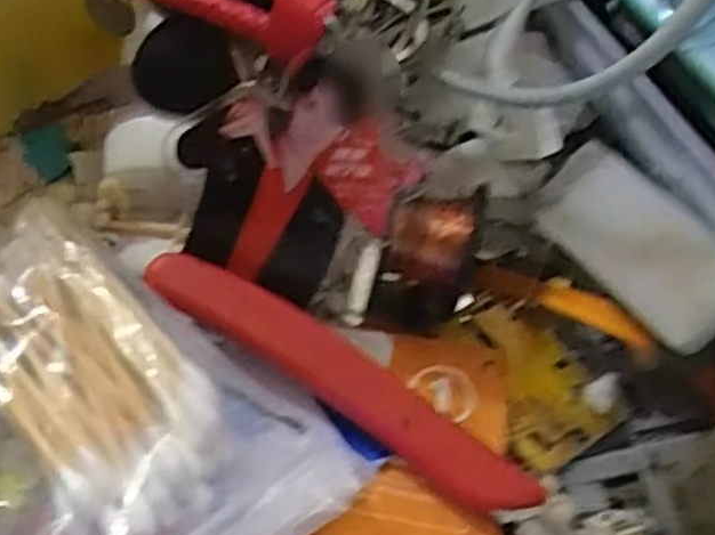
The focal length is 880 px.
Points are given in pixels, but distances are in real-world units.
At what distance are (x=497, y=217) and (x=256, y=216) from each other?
6.1 cm

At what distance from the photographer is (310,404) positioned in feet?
0.576

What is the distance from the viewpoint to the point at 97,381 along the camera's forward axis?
169 millimetres

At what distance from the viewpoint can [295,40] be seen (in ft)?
0.573

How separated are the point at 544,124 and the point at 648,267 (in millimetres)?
48

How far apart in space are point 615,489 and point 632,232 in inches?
2.07

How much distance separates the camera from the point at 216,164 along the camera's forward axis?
0.603ft

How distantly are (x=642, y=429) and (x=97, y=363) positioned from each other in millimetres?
115

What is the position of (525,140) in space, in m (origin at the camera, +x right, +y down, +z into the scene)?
(0.039, -0.030, 0.216)

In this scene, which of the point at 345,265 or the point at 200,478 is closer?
the point at 200,478

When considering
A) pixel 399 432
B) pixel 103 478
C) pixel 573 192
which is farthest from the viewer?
pixel 573 192

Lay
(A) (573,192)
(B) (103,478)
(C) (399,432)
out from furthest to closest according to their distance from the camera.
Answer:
(A) (573,192) → (C) (399,432) → (B) (103,478)

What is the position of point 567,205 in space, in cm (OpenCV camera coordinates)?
(4.5, -1.4, 20.4)

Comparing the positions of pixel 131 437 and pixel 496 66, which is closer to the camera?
pixel 131 437

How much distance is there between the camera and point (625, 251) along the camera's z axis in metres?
0.194

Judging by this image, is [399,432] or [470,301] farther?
[470,301]

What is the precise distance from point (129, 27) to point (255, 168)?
2.41 inches

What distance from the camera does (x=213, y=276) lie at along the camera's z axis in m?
0.184

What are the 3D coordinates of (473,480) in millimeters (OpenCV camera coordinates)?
(21, 40, 172)

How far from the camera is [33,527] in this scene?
0.149 m

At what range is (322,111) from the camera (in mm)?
173

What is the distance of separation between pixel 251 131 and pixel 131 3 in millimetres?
53

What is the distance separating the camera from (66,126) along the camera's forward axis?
21.3 cm
